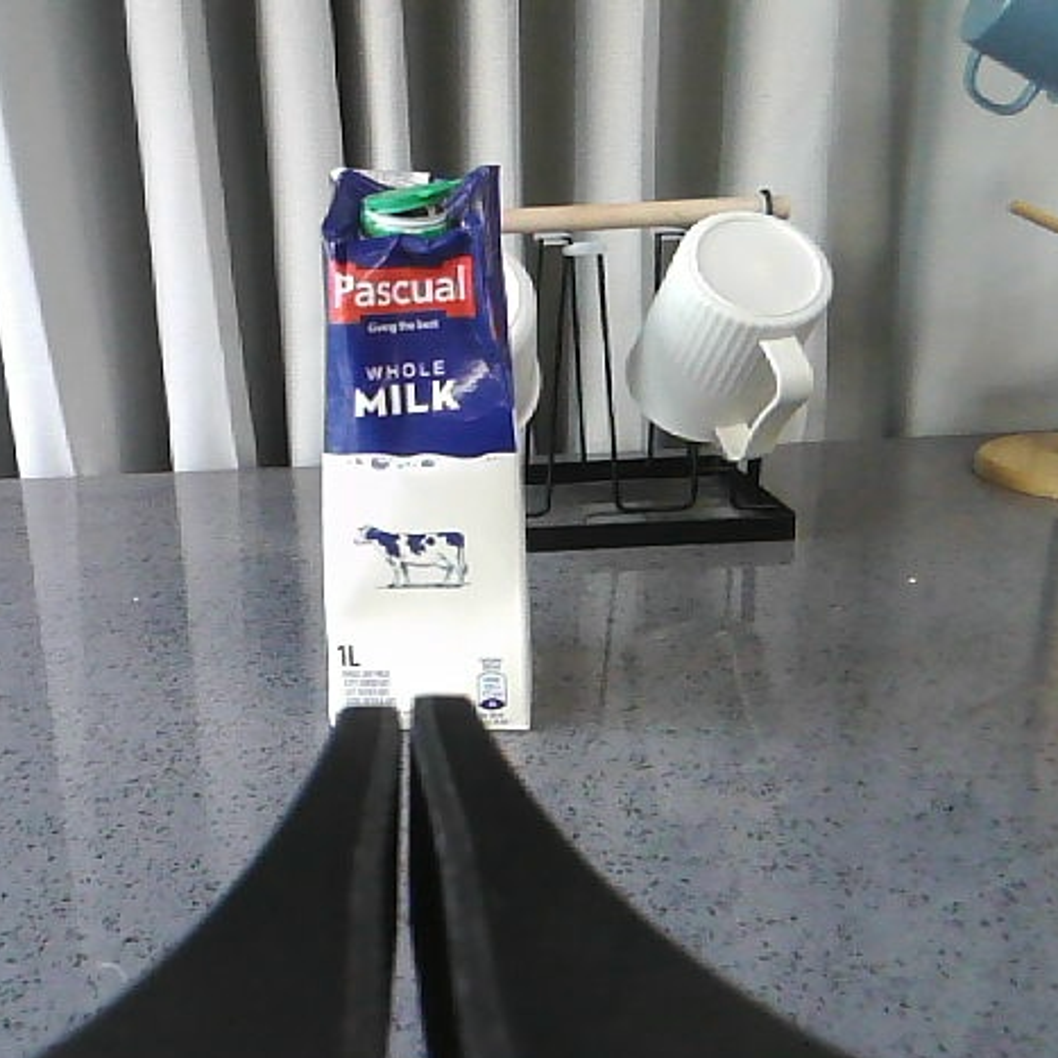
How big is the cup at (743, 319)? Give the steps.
True size ~ 11.6 cm
Edges: (690, 439), (785, 226)
Size in the image = sqrt((785 - 690)**2 + (439 - 226)**2) = 233 px
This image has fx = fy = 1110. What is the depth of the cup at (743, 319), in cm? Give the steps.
Depth = focal length * true size / size in the image = 1110 * 11.6 / 233 = 55.3 cm
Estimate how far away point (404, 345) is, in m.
0.365
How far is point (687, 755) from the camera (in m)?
0.384
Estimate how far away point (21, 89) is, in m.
0.694
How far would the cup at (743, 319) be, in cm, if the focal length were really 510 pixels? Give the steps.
Depth = focal length * true size / size in the image = 510 * 11.6 / 233 = 25.4 cm
